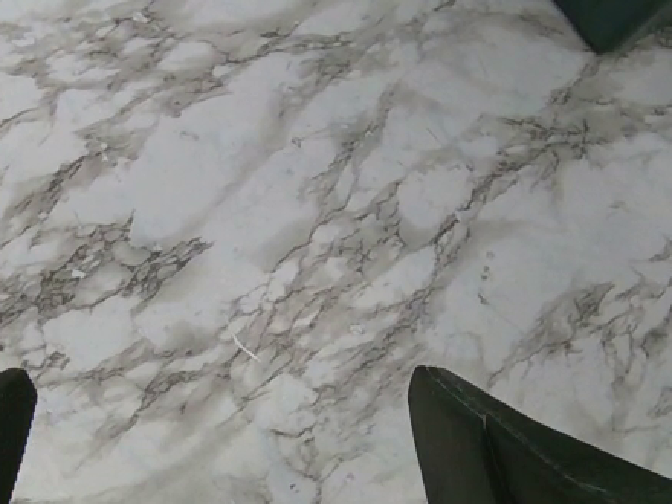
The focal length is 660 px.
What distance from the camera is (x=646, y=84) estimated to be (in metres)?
0.61

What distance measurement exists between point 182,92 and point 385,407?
269mm

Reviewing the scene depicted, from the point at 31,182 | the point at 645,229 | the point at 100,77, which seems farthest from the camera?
the point at 645,229

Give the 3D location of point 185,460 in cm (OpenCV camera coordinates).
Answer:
(-9.5, 13.2, 40.2)

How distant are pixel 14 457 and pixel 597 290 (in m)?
0.48

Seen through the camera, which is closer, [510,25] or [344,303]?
[344,303]

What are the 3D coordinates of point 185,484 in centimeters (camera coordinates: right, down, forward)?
(-9.4, 14.6, 39.7)

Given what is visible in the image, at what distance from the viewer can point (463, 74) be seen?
0.56 meters

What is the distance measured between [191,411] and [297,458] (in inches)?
2.96

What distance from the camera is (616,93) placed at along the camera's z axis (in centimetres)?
59.7

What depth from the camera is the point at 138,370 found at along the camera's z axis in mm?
412

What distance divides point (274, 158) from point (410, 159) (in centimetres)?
10.5

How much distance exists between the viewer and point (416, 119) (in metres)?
0.53

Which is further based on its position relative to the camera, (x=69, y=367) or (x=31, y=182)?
(x=31, y=182)

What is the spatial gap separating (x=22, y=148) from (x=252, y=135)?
0.534ft

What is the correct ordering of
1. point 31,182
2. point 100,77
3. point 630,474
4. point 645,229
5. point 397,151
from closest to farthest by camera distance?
point 630,474
point 31,182
point 100,77
point 397,151
point 645,229

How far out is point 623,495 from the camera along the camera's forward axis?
80 millimetres

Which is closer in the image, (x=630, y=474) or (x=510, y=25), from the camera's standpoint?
(x=630, y=474)

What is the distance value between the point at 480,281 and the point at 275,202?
0.16 m

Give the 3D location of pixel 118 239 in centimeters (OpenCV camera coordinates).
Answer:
(-14.8, -0.9, 43.6)

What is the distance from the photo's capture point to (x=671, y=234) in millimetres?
564

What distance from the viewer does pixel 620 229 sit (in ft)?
1.81

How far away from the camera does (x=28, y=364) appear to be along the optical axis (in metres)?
0.39
